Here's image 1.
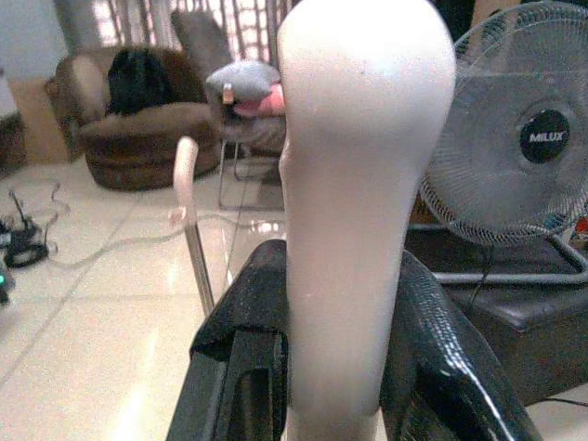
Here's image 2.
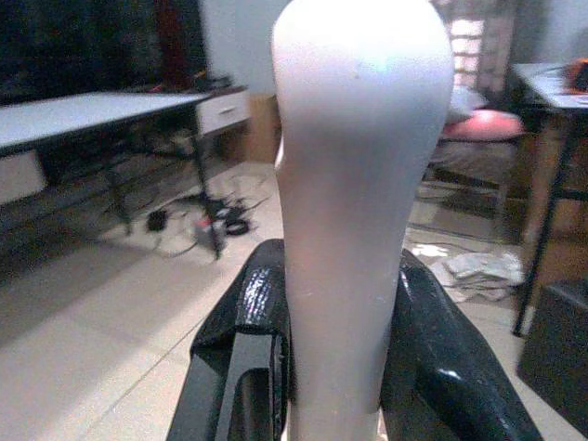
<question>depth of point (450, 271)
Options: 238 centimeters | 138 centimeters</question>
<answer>138 centimeters</answer>
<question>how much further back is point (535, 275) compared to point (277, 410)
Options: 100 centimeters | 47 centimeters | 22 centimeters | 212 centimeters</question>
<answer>100 centimeters</answer>
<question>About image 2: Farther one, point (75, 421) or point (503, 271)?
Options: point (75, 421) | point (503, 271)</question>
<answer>point (503, 271)</answer>
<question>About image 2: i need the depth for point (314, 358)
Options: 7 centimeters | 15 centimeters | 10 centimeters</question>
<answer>7 centimeters</answer>
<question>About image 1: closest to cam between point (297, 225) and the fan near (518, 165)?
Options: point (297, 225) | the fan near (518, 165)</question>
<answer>point (297, 225)</answer>
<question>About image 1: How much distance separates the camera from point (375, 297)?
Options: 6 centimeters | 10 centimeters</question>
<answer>6 centimeters</answer>
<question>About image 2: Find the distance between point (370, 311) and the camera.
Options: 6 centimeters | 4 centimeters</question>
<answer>6 centimeters</answer>
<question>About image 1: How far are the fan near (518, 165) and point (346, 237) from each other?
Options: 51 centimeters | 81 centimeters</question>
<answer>81 centimeters</answer>
